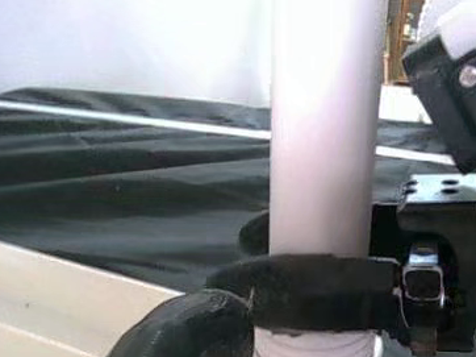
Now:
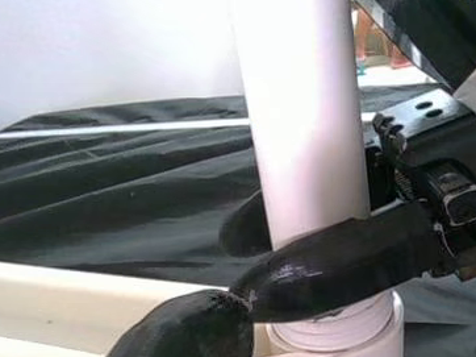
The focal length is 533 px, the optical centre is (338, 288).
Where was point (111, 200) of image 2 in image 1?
[95, 190]
